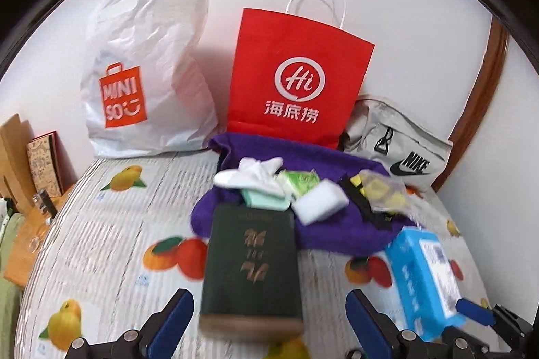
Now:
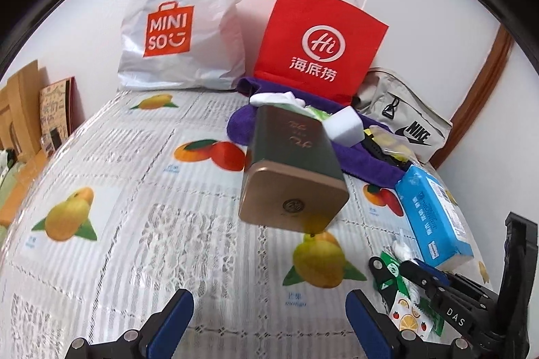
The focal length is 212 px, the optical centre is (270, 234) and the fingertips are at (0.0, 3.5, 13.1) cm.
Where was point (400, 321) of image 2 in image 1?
out of view
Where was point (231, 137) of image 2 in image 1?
[196, 232]
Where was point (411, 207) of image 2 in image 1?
[400, 276]
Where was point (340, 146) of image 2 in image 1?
[319, 223]
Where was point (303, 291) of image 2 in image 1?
out of view
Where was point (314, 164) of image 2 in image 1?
[267, 304]
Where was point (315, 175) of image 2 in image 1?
[267, 321]
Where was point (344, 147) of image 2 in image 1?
[324, 222]
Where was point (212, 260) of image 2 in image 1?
out of view
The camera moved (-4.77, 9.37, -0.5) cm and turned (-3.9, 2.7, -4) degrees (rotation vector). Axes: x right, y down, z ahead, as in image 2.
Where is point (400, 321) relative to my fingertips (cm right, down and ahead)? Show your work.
In image 1: out of view, so can't triangulate
Estimated depth ≈ 16.0 cm
Right of the camera ≈ 12.3 cm
Down from the camera ≈ 8.2 cm
From the fingertips = (right, down, depth) - fingertips = (12.3, 8.2, 16.0) - (0.0, 3.5, 13.1) = (12.3, 4.7, 2.9) cm
Between the fingers? no
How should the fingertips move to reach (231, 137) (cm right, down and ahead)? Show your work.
In image 1: (196, 232)
Lens distortion: too large to triangulate
Estimated depth ≈ 23.2 cm
Right of the camera ≈ -4.7 cm
Down from the camera ≈ -11.7 cm
From the fingertips = (right, down, depth) - fingertips = (-4.7, -11.7, 23.2) - (0.0, 3.5, 13.1) = (-4.7, -15.2, 10.1) cm
Between the fingers? no
